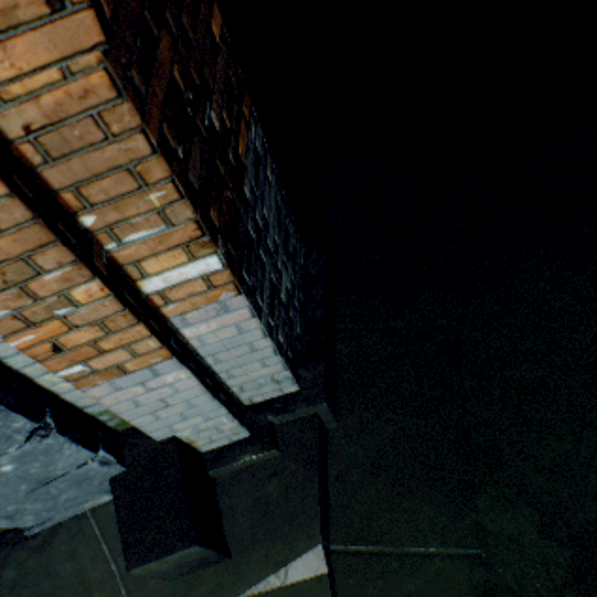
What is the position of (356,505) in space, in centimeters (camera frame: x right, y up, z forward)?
(28, -106, 308)

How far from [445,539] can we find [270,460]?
3.04ft

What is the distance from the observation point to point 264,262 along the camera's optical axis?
249cm

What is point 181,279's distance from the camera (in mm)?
1960

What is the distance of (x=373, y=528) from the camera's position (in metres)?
3.03

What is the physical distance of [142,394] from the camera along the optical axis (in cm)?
223

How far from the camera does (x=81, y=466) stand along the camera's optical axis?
242 centimetres

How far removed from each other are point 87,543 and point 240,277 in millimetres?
1664

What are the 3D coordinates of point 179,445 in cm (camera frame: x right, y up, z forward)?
(-54, -67, 266)

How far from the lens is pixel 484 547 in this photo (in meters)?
3.06

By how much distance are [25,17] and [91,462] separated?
6.09ft

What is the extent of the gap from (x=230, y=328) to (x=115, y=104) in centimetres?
114

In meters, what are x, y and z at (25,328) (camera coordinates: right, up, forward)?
(-0.79, -0.09, 1.67)

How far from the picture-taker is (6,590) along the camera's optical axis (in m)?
2.80

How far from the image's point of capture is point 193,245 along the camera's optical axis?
5.99 ft

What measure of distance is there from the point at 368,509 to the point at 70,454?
154 cm

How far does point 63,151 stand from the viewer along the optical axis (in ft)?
4.58

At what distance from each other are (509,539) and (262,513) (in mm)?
1234
